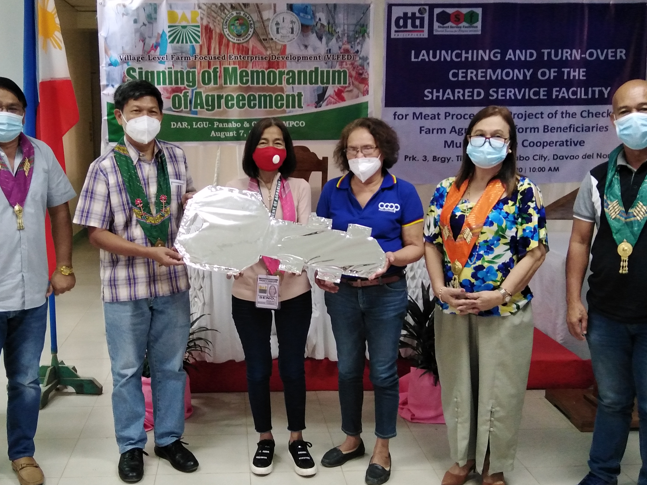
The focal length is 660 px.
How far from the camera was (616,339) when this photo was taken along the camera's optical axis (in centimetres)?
246

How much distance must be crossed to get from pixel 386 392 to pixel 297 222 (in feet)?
2.57

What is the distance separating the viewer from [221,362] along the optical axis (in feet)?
12.4

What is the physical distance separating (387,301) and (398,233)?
266mm

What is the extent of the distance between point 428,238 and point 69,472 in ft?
5.78

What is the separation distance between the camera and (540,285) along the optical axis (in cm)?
404

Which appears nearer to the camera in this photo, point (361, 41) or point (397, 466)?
point (397, 466)

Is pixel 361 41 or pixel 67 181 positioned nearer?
pixel 67 181

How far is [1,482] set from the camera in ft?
8.47

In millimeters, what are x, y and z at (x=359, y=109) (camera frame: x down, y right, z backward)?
(-766, 201, -3810)

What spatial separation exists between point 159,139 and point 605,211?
2.01 metres

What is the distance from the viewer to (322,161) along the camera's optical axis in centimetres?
367

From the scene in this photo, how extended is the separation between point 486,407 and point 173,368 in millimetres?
1254

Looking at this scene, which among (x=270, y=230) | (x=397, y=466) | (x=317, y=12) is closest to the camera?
(x=270, y=230)

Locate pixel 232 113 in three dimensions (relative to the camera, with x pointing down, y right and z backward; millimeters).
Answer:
(-729, -514, -3686)

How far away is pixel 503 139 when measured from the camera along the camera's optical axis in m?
2.38

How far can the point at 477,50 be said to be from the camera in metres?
3.85

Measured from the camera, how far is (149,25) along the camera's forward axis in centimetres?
354

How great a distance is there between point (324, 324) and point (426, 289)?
0.67 m

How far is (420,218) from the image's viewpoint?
256cm

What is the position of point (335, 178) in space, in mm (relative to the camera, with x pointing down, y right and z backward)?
(-296, 50, -3040)

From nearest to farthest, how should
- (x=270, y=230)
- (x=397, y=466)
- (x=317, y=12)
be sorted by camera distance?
(x=270, y=230)
(x=397, y=466)
(x=317, y=12)

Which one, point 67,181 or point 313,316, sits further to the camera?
point 313,316
